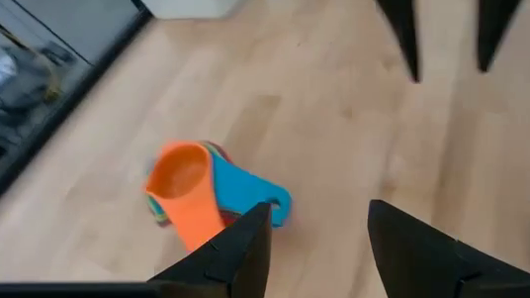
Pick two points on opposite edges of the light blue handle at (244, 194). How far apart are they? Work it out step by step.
True size ≈ 3.3 cm
Edge pixels: (236, 212), (254, 175)
Size in pixels = √((254 − 236)² + (212 − 175)²) = 41 px
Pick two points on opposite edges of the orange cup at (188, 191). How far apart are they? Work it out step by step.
True size ≈ 4.9 cm
Edge pixels: (164, 210), (211, 174)
Size in pixels = √((211 − 164)² + (210 − 174)²) = 59 px
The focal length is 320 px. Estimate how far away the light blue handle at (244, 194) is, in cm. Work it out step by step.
Depth = focal length × true size ÷ size in pixels = 320 × 3.3 ÷ 41 = 25.8 cm
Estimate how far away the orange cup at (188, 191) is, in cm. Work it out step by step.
Depth = focal length × true size ÷ size in pixels = 320 × 4.9 ÷ 59 = 26.6 cm
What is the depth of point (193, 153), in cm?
29.1
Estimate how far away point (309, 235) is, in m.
0.287
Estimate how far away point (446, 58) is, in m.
0.352
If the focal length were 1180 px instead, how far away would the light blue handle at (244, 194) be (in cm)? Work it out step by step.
Depth = focal length × true size ÷ size in pixels = 1180 × 3.3 ÷ 41 = 95.0 cm
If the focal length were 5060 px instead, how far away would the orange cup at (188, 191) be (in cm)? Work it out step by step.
Depth = focal length × true size ÷ size in pixels = 5060 × 4.9 ÷ 59 = 420.2 cm
